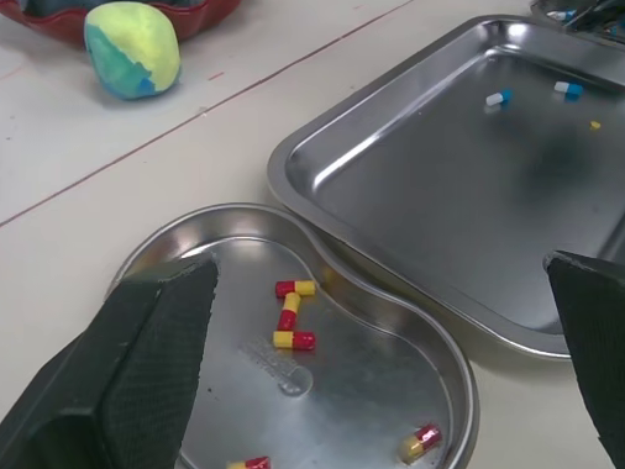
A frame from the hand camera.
Need depth of point x=300, y=72 from the camera. (in centimeters) Answer in JSON.
=> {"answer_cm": 39.4}
Guess how far point x=150, y=294 is from the lens. (in centimeters) Answer in JSON.
=> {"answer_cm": 7.5}
Tell me the distance between the camera and point x=593, y=56. (in centimeters) Answer in JSON.
=> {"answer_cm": 37.8}
How far away from the viewer does point x=15, y=299 sit in centimeters? Answer in JSON.
=> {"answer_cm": 25.1}
Depth-wise, point x=489, y=237 or point x=535, y=117: which comes first? Answer in JSON.
=> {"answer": "point x=489, y=237"}
